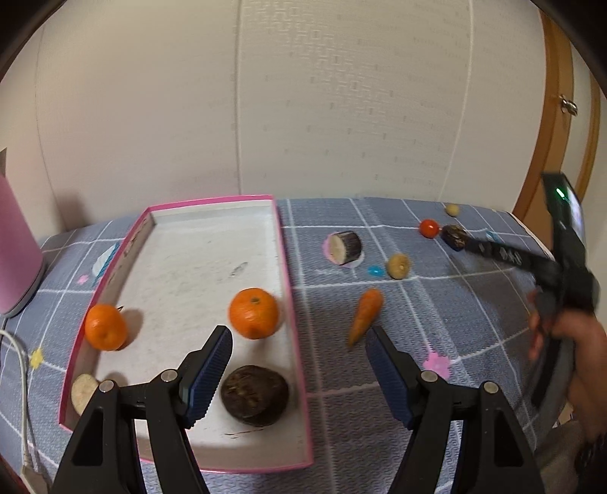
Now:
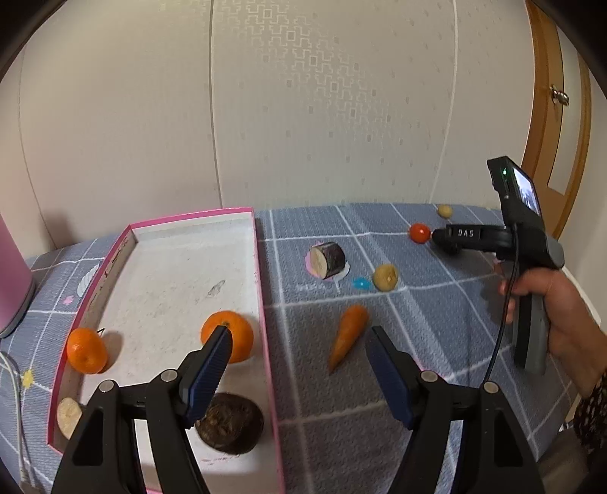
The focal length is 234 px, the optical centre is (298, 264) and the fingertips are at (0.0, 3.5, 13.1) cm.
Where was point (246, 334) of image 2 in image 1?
[270, 312]
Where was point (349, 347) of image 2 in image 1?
[366, 327]
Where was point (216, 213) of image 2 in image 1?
[236, 199]
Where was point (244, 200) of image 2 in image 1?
[262, 188]
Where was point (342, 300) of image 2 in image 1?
[359, 285]
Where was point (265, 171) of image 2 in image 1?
[285, 162]
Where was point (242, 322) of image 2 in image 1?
[267, 300]
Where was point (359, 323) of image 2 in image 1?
[375, 305]
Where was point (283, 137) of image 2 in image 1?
[304, 131]
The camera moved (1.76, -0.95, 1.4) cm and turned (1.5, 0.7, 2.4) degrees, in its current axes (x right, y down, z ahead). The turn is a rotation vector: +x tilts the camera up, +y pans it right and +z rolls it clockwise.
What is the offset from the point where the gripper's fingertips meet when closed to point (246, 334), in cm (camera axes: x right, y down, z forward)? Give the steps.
In image 1: (270, 312)
Lens distortion: too large to triangulate
Depth ≈ 15.3 cm
Right of the camera ≈ -3.6 cm
Down from the camera ≈ 4.8 cm
Offset = (right, down, depth) − fingertips = (-3.6, 4.8, 15.3) − (0.0, 3.5, 13.1) = (-3.6, 1.3, 2.2) cm
Between the fingers? no
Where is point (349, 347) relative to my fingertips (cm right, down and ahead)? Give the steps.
In image 1: (366, 327)
Lens distortion: too large to triangulate
Depth ≈ 17.0 cm
Right of the camera ≈ 3.9 cm
Down from the camera ≈ 6.4 cm
Offset = (right, down, depth) − fingertips = (3.9, 6.4, 17.0) − (0.0, 3.5, 13.1) = (3.9, 2.9, 3.9) cm
Between the fingers? no
